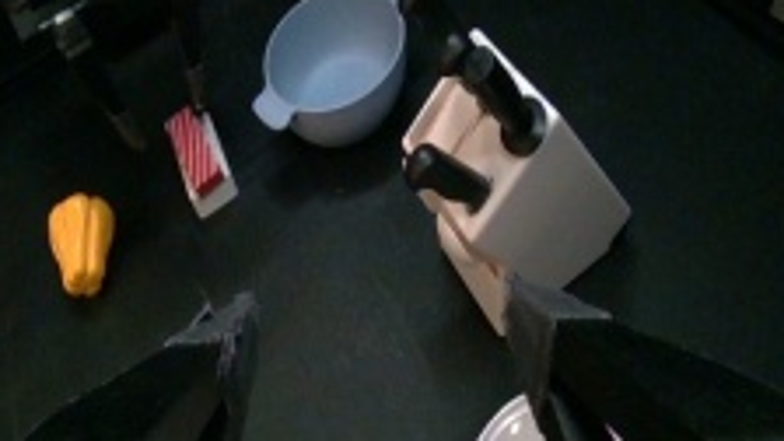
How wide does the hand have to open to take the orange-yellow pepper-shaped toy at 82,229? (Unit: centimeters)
Close to 4.6 centimeters.

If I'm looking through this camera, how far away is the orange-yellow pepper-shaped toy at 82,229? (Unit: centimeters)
The orange-yellow pepper-shaped toy at 82,229 sits about 43.2 centimeters away.

